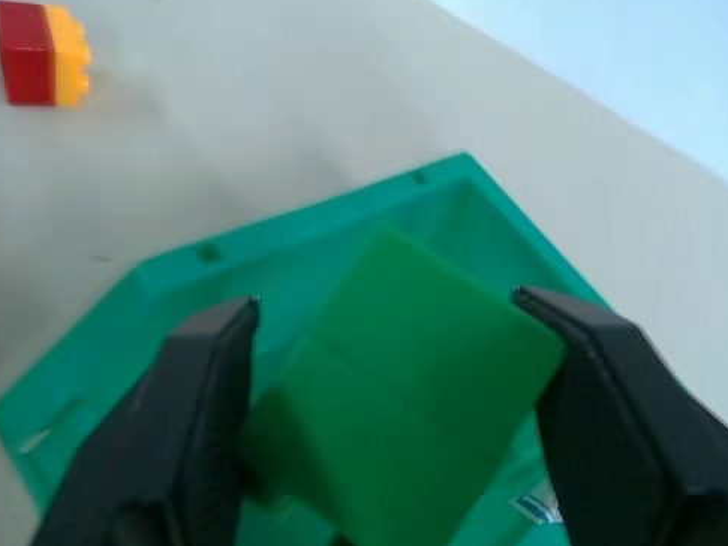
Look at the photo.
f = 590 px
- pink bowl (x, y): Not in the image.
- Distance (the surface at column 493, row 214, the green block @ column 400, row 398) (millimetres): 181
